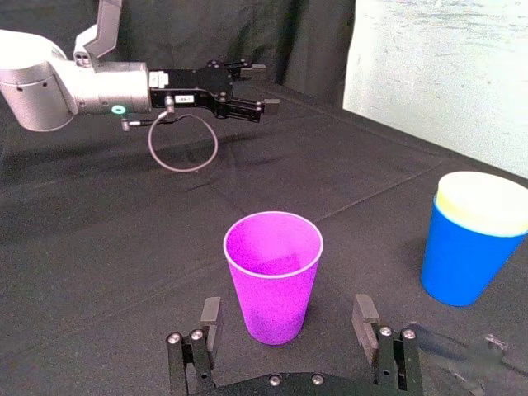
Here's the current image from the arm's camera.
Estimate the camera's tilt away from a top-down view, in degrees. 57
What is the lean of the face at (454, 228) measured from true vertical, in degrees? 4
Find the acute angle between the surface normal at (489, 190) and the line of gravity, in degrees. 4
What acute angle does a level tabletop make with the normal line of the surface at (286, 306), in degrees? 9
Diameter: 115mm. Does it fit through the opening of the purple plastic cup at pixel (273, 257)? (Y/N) N
